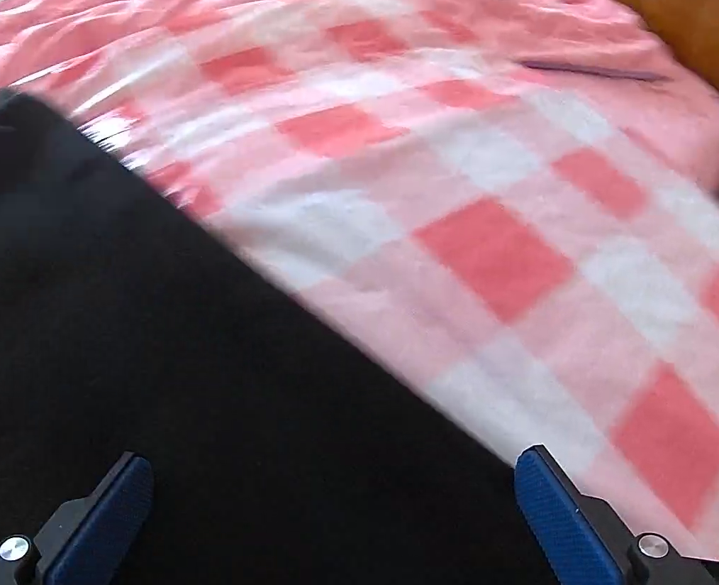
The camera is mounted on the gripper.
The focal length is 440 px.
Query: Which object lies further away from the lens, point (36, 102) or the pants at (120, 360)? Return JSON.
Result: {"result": "point (36, 102)"}
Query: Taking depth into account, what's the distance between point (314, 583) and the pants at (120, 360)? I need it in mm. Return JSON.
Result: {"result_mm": 95}
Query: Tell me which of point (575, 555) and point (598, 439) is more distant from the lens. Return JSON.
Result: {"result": "point (598, 439)"}
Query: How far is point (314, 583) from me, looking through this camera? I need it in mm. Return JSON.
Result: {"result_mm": 99}
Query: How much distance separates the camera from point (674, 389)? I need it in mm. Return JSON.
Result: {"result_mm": 154}
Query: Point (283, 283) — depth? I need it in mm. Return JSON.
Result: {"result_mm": 168}
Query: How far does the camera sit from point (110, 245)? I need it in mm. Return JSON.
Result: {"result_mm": 158}
